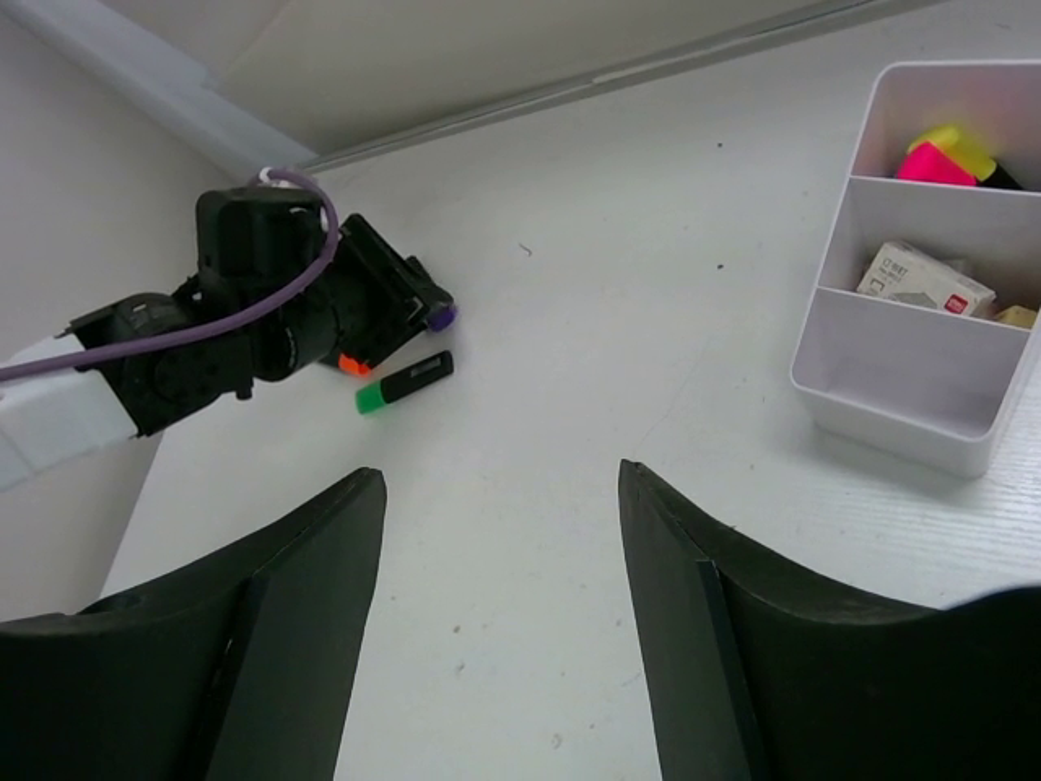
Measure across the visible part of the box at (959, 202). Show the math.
Real size ≈ 19.1 cm
Edges: (887, 451), (1001, 59)
Size in pixels = √((1001 − 887)² + (451 − 59)²) = 408 px
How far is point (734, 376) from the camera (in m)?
0.429
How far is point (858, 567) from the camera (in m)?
0.351
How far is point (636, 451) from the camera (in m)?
0.448
